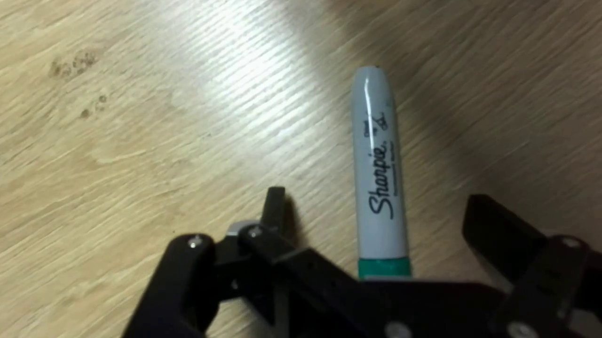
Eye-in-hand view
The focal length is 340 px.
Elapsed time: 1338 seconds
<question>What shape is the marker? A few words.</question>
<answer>Long and cylindrical</answer>
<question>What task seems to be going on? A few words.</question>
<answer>Picking up a marker</answer>
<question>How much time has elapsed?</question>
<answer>1338 seconds have elapsed.</answer>
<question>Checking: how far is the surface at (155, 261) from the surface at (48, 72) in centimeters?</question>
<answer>12.1 cm.</answer>
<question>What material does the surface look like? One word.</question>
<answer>Wood</answer>
